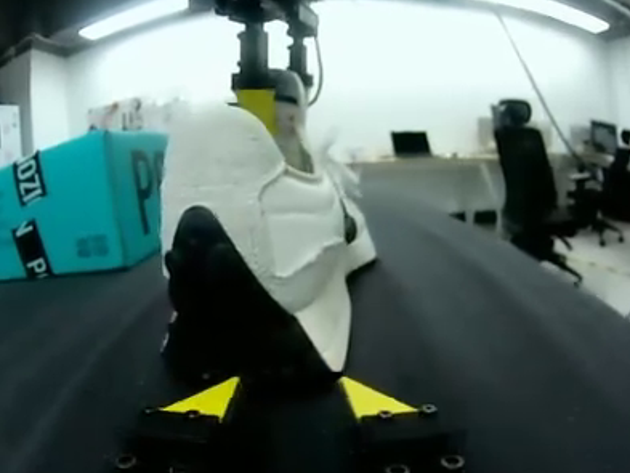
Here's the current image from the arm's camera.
**Question:** Distance of the surface at [347, 105] from camera < 5 m?
**Answer:** Yes.

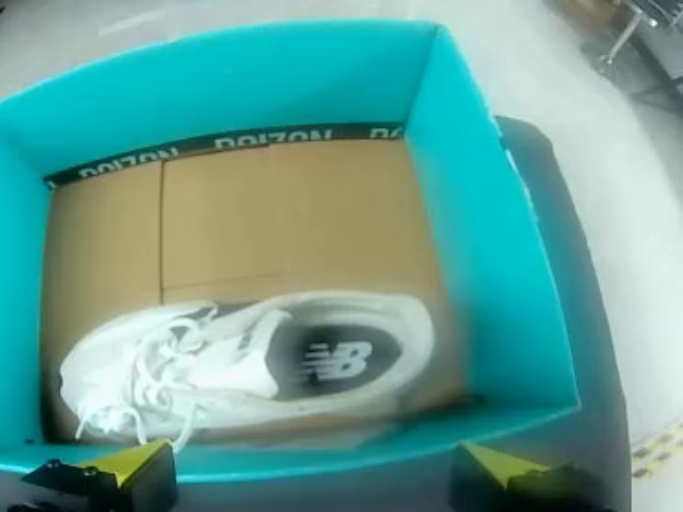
**Question:** Distance of the surface at [335, 149] from camera < 0.84 m?
**Answer:** Yes.

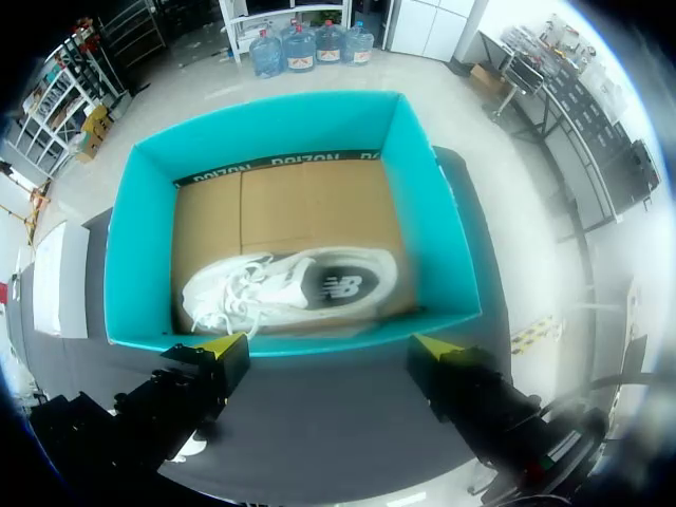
**Question:** Distance of the surface at [311, 361] from camera < 0.38 m?
**Answer:** Yes.

